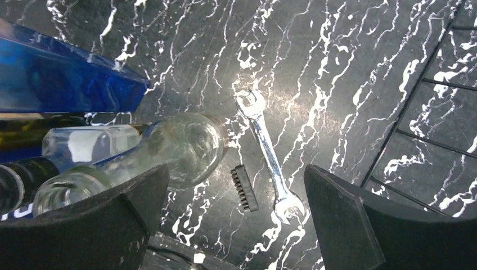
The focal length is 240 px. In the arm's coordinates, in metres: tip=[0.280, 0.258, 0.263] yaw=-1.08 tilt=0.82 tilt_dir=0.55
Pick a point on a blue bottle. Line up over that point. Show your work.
Blue bottle: at (58, 79)
Going straight down, the gripper lands at: (241, 139)
Offset right in the picture: about -0.159 m
Offset up in the picture: about 0.067 m
Picture right, in the arm's axes = (cos(yaw), sin(yaw)) = (cos(-1.08), sin(-1.08)) = (0.471, -0.882)
Picture up, in the arm's axes = (-sin(yaw), cos(yaw)) = (0.882, 0.471)
Move = offset right * picture right + offset up * picture up = -0.159 * (0.471, -0.882) + 0.067 * (0.882, 0.471) = (-0.016, 0.172) m
Goal = tip + move = (0.280, 0.258) + (-0.016, 0.172) = (0.264, 0.430) m
Distance to move = sqrt((-0.016)^2 + 0.172^2) = 0.173 m
Lined up to begin with (within 0.02 m)? 0.173 >= 0.02, so no
